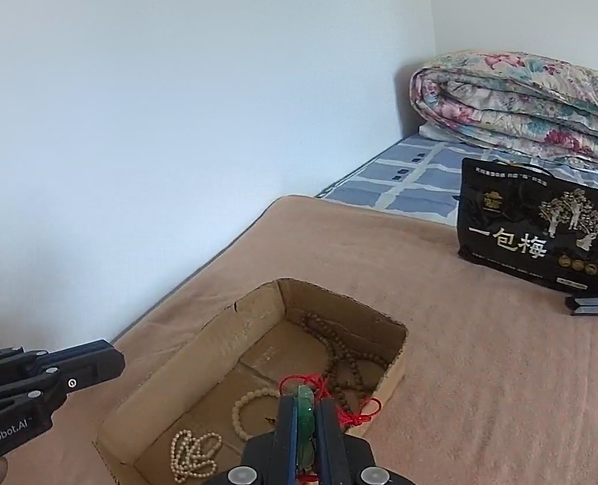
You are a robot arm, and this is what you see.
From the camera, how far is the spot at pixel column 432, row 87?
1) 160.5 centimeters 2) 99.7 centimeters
2
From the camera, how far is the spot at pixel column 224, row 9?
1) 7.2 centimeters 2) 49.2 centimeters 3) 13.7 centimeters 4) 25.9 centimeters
2
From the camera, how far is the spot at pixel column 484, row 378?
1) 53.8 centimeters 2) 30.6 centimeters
2
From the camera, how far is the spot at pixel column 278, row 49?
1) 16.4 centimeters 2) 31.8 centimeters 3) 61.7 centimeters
3
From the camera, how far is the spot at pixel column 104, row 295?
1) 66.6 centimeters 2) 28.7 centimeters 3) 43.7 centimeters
3
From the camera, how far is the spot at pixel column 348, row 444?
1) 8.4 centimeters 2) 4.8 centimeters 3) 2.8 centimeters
1
